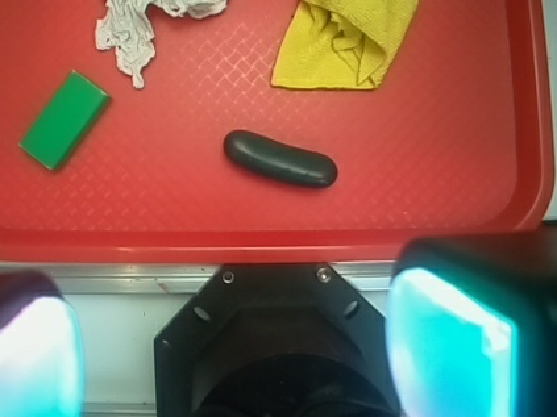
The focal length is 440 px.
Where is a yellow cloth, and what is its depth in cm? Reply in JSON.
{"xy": [357, 7], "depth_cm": 25.7}
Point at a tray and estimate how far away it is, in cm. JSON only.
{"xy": [441, 151], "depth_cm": 29.2}
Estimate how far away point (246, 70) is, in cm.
29.0
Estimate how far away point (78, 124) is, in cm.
27.7
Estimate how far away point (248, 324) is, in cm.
24.5
